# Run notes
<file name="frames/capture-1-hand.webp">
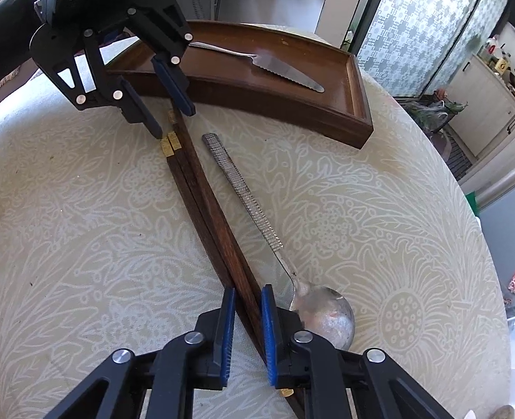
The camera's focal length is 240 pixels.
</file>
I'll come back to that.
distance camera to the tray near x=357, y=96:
217 mm
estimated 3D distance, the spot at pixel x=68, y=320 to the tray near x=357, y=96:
316 mm
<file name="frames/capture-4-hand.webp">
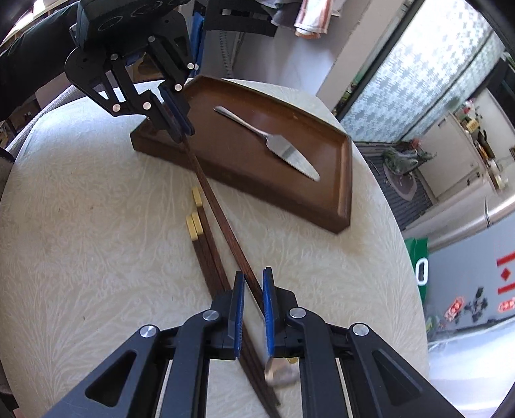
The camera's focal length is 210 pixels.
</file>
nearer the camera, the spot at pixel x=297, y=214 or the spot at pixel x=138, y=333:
The spot at pixel x=138, y=333
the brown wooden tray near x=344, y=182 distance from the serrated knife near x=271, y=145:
111 mm
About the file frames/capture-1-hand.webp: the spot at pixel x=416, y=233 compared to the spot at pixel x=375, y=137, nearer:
The spot at pixel x=416, y=233
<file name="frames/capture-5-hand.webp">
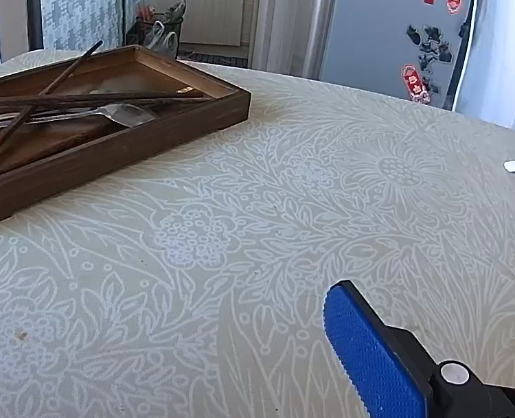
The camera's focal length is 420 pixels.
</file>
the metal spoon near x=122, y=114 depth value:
318 mm
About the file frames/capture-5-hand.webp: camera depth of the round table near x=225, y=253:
256 mm
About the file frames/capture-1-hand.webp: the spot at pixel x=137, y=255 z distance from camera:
132 mm
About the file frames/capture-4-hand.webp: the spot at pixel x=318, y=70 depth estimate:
573 mm
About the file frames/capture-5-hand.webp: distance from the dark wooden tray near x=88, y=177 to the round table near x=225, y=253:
115 mm
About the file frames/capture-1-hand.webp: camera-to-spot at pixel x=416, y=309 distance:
141 mm
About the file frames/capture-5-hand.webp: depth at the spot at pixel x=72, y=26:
1126 mm
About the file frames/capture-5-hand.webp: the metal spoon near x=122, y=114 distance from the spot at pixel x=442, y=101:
936 mm
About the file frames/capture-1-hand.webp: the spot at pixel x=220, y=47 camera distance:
250 mm
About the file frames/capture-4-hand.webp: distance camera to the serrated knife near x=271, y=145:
254 mm
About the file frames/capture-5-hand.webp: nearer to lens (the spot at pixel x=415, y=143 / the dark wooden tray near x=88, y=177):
The dark wooden tray near x=88, y=177
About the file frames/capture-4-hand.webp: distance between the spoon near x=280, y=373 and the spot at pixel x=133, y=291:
163 mm
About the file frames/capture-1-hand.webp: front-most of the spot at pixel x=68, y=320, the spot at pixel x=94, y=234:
The spot at pixel x=68, y=320
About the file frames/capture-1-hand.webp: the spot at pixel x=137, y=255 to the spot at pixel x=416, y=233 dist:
217 mm
